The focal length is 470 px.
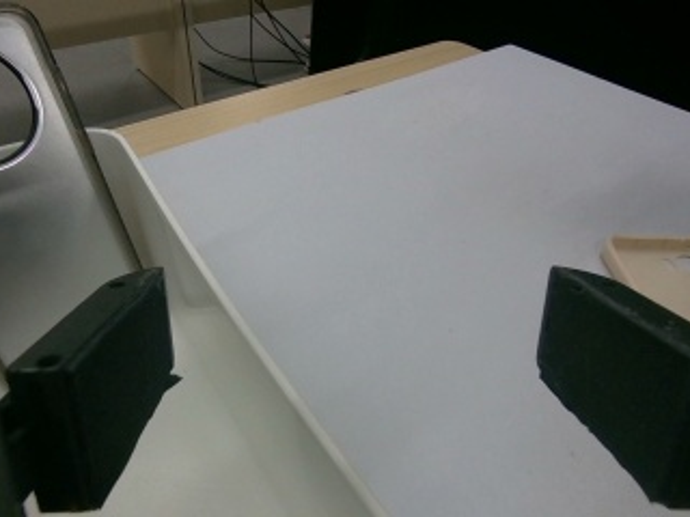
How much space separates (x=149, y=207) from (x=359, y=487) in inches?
6.13

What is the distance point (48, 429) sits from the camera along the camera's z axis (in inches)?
2.45

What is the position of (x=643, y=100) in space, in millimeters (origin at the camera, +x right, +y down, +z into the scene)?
(332, -177, 538)

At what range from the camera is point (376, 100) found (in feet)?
1.62

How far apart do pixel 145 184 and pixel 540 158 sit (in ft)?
1.18

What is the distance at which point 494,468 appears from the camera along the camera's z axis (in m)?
0.22

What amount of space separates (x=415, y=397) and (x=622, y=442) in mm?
173

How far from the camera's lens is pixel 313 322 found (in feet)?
0.90

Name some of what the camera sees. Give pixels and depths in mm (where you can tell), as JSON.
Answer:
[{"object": "white bin", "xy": [218, 324]}, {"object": "silver phone case", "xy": [1, 203], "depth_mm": 201}]

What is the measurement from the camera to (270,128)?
1.419 feet

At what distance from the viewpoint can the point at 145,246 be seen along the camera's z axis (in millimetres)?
254

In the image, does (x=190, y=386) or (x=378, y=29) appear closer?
(x=190, y=386)

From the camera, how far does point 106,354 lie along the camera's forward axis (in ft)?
0.23

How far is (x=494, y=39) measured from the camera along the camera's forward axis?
4.010 feet

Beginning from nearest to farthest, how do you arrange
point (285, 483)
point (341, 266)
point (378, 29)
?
1. point (285, 483)
2. point (341, 266)
3. point (378, 29)

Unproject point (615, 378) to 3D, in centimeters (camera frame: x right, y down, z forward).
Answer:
(4.5, 2.0, 8.1)

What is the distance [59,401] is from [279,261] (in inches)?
9.79

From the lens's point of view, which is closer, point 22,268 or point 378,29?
point 22,268
